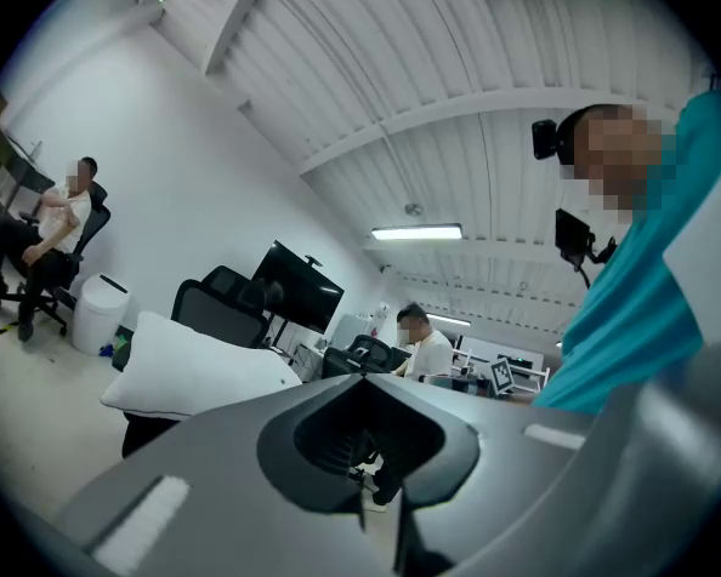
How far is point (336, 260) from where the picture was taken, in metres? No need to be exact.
approximately 3.0 metres
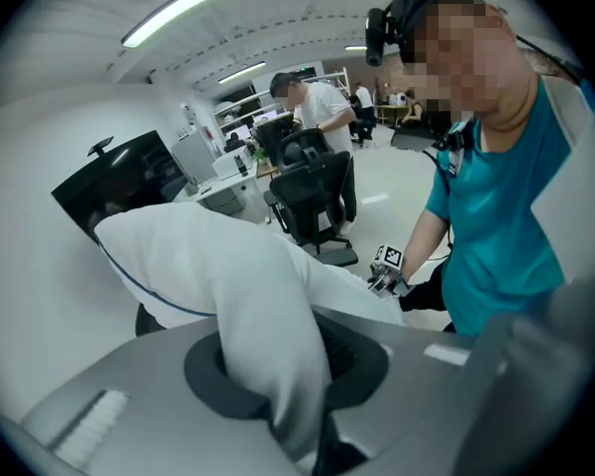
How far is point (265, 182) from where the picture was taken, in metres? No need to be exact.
approximately 3.1 metres
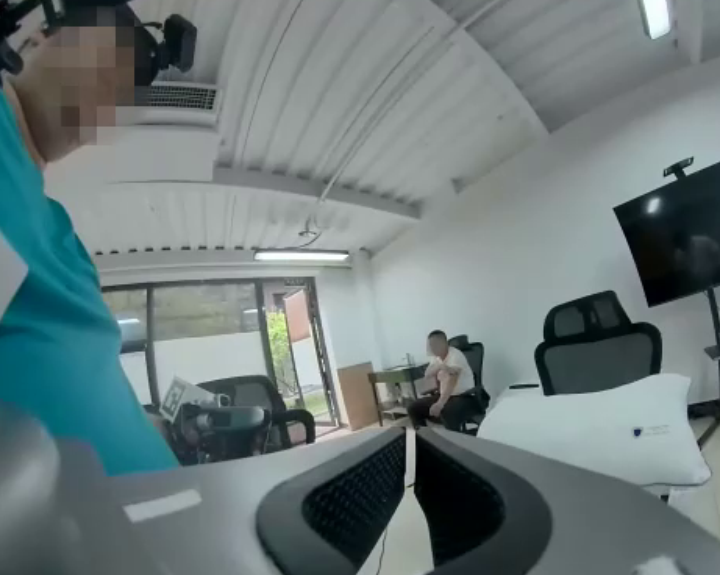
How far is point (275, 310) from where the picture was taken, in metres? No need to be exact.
approximately 3.7 metres
